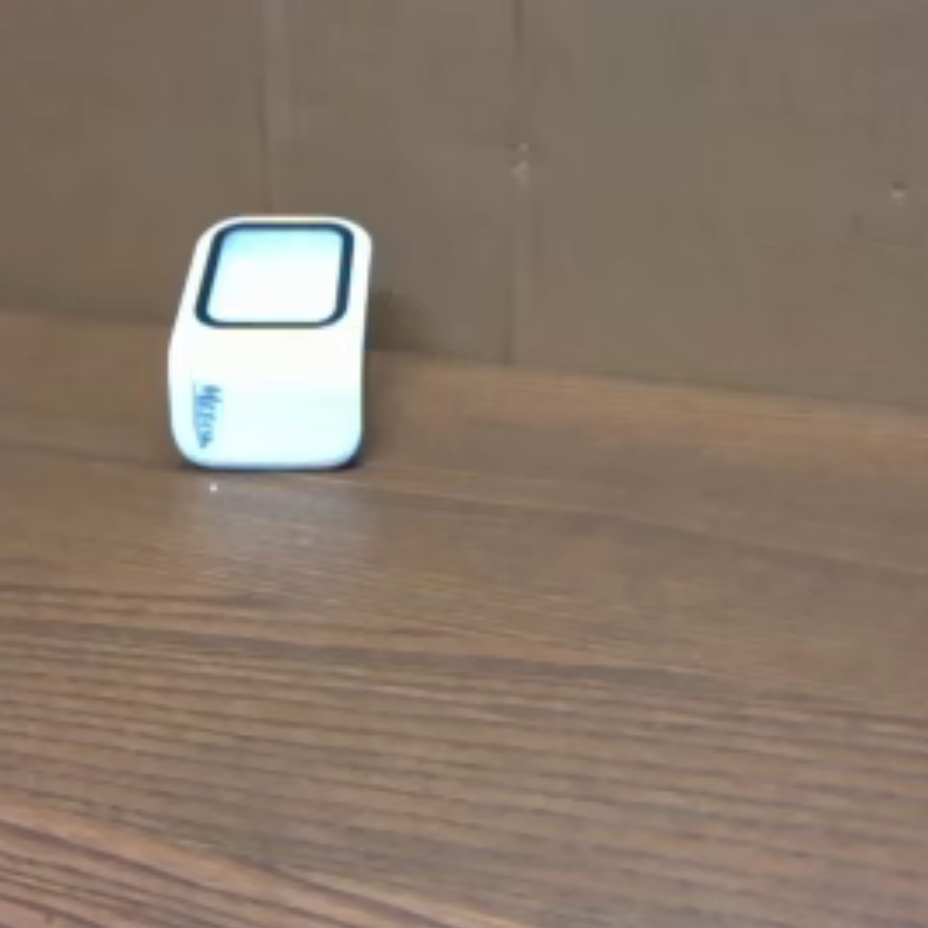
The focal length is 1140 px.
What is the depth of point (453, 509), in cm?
50.7
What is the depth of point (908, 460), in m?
0.55
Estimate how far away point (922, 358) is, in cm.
59.1
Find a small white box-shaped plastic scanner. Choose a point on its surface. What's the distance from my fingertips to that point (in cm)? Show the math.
Where the fingertips would meet: at (463, 833), depth ~ 9.5 cm
Small white box-shaped plastic scanner: at (271, 330), depth ~ 52.4 cm
Forward = object depth - fingertip depth = 52.4 - 9.5 = 42.9 cm
Right of the fingertips ~ -8.9 cm
Down from the fingertips ~ -7.4 cm
Distance = sqrt(forward**2 + right**2 + down**2) = sqrt(42.9**2 + (-8.9)**2 + (-7.4)**2) = 44.4 cm
